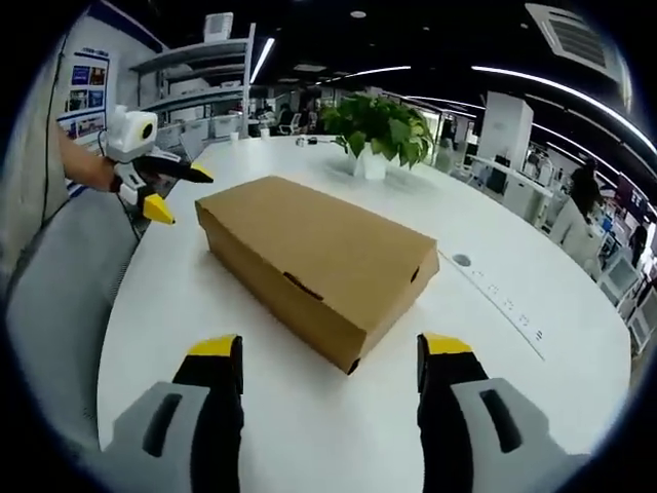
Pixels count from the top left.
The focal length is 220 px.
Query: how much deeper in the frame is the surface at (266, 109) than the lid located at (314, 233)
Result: 486.2 centimeters
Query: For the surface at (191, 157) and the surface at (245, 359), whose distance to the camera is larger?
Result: the surface at (191, 157)
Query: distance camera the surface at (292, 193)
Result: 30.4 centimeters
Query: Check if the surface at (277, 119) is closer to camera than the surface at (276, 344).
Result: no
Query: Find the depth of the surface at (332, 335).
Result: 16.2 centimeters
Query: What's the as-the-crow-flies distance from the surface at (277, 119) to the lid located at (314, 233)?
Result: 573.5 centimeters
